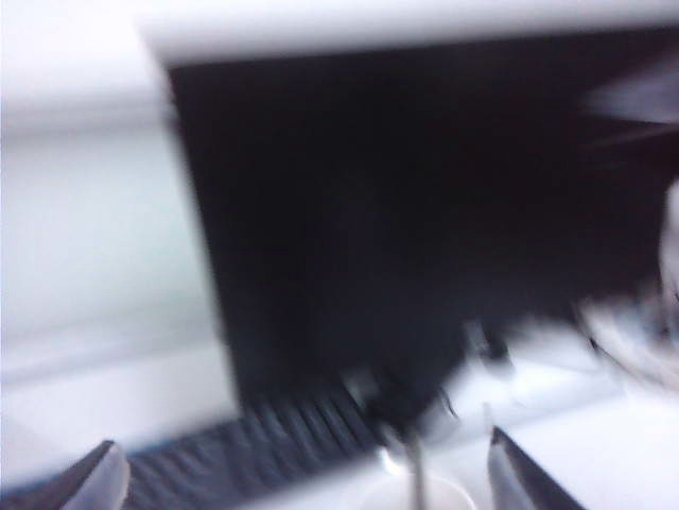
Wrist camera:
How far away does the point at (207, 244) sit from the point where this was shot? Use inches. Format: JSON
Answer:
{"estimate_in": 16.0}
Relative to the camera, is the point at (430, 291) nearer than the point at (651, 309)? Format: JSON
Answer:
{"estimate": true}
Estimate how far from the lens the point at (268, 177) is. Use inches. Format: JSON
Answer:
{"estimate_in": 15.8}
